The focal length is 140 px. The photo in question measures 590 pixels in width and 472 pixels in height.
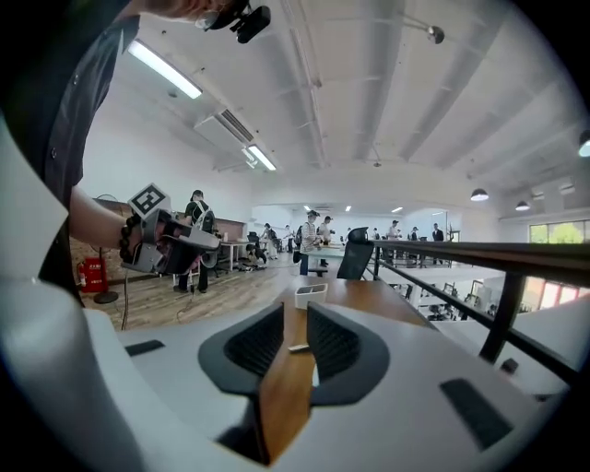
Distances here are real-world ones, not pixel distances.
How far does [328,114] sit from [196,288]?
4246 millimetres

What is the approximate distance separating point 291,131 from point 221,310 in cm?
374.5

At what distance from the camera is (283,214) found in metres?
5.010

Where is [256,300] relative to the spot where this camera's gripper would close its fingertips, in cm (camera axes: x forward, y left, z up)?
(188.7, 58.2, -100.3)

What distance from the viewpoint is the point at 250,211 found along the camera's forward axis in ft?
16.517

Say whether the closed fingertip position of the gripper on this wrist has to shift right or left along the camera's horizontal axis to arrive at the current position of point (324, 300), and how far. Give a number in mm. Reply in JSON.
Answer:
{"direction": "right", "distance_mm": 119}

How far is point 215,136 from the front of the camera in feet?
6.911

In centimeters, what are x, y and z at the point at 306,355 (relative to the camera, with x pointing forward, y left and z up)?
(26.6, -2.8, -29.4)

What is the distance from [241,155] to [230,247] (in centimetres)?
234.0

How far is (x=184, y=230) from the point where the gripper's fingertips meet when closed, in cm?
22.2

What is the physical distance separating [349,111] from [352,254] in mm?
2900

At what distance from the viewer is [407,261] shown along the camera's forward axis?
3955 mm

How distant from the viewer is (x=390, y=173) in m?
3.745

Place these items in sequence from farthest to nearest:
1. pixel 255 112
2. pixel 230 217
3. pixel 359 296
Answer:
pixel 230 217
pixel 255 112
pixel 359 296

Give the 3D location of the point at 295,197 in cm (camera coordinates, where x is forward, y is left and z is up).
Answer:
(458.2, -2.8, 116.4)

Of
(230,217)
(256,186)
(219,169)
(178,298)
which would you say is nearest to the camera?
(178,298)

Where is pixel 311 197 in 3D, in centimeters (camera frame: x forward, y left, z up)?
(445.8, -54.2, 113.6)

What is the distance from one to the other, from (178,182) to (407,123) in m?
5.409

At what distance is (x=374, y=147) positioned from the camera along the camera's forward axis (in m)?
3.110

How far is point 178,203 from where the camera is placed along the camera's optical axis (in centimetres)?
251.7

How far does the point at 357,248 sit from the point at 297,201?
3467 millimetres

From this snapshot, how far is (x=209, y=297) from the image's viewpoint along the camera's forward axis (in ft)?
6.132

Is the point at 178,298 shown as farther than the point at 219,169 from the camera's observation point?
No

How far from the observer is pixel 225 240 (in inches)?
156.89

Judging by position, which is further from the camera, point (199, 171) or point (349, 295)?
point (199, 171)

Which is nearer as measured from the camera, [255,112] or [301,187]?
[255,112]

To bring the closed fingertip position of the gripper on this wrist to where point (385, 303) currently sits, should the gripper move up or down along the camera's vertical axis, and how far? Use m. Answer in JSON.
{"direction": "down", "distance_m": 0.264}
